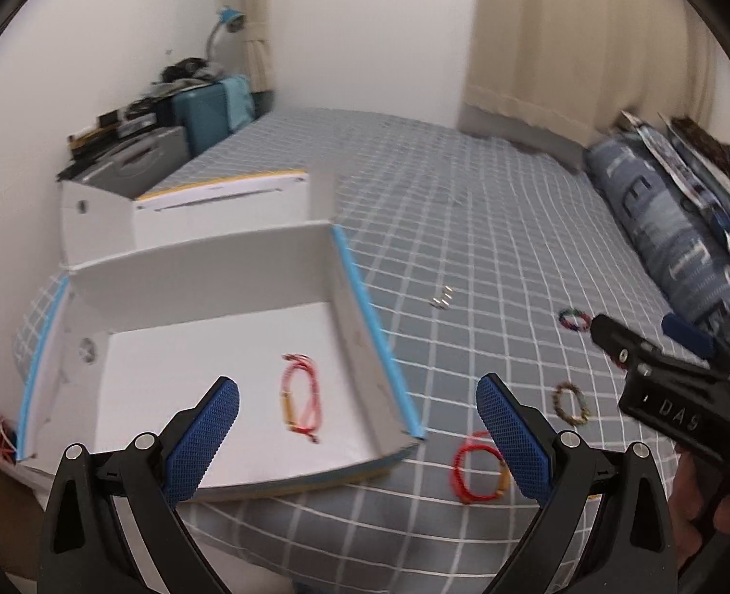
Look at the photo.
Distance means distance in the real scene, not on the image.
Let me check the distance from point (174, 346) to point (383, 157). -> 0.790m
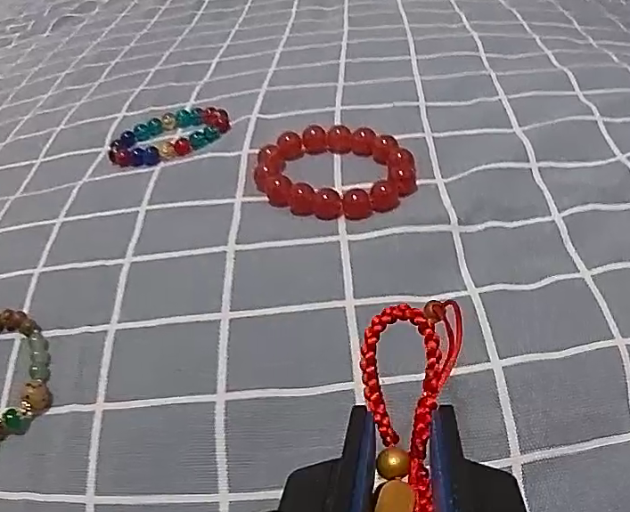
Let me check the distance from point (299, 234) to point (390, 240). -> 0.041m
